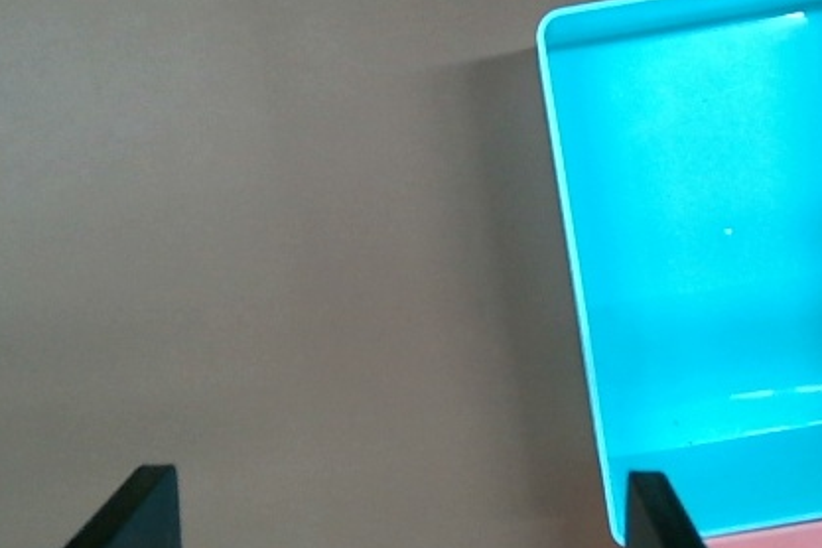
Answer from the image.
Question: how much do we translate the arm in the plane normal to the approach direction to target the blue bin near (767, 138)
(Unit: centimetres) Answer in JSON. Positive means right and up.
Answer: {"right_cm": 22.7, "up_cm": 6.6}

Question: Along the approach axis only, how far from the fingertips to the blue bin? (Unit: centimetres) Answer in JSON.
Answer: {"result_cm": 37.0}

